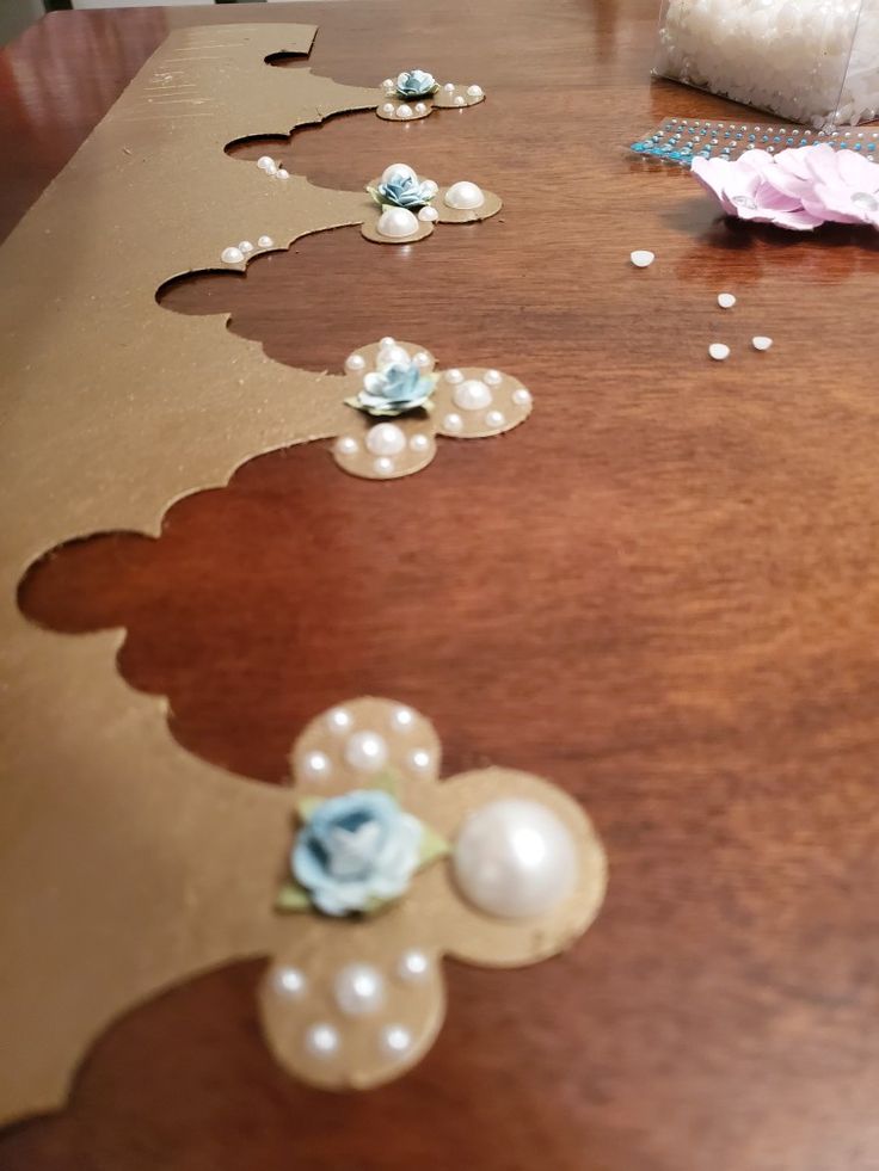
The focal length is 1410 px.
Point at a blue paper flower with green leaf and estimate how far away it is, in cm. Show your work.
Location: (356, 854)
Edges: (278, 897), (423, 824)
Apparent size = √((423 − 278)² + (897 − 824)²) = 162 px
Actual size ≈ 1.5 cm
Distance from the camera = focal length × actual size ÷ apparent size = 1410 × 1.5 ÷ 162 = 13.1 cm
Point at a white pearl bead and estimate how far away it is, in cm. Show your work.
Location: (515, 858)
Edges: (455, 842), (576, 876)
Apparent size = √((576 − 455)² + (876 − 842)²) = 126 px
Actual size ≈ 1.2 cm
Distance from the camera = focal length × actual size ÷ apparent size = 1410 × 1.2 ÷ 126 = 13.4 cm
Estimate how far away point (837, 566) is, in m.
0.17
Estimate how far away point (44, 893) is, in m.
0.14
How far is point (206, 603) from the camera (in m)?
0.17
